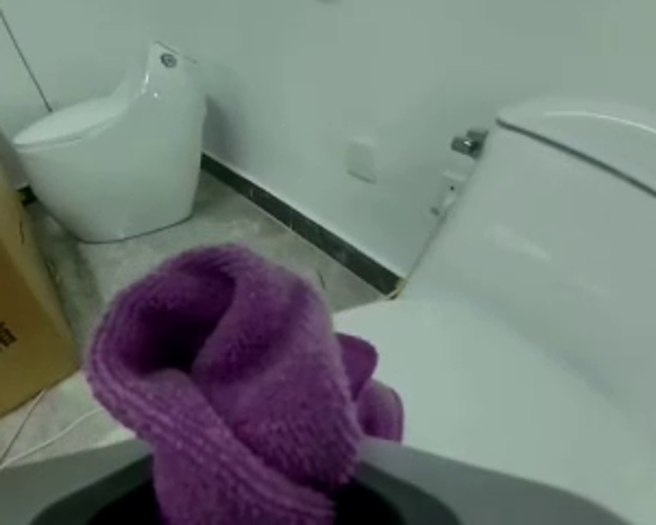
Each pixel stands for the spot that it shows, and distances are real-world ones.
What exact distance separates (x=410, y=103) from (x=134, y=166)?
0.802 meters

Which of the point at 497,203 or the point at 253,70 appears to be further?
the point at 253,70

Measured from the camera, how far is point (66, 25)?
923 mm

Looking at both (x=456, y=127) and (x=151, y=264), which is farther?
(x=151, y=264)

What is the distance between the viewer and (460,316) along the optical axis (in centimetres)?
32.2

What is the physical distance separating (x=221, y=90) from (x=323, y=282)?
0.803 m

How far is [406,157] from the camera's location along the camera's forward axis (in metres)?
0.760

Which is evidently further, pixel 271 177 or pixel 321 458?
pixel 271 177

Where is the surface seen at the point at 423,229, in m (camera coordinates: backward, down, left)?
(-0.819, -0.079, -0.236)

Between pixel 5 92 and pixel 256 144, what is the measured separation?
115.0 cm

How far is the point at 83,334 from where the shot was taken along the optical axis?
0.721m

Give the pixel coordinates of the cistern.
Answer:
(641,232)

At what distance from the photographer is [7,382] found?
473 mm

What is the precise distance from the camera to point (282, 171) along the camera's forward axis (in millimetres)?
1086

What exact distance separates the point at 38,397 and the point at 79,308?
30.8 centimetres

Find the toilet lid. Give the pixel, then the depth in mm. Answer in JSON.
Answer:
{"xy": [519, 386], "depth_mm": 278}

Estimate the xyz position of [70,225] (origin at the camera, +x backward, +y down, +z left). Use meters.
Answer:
(-0.918, -0.135, 0.892)

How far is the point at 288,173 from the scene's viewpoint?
1069 mm

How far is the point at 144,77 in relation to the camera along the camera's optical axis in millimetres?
794
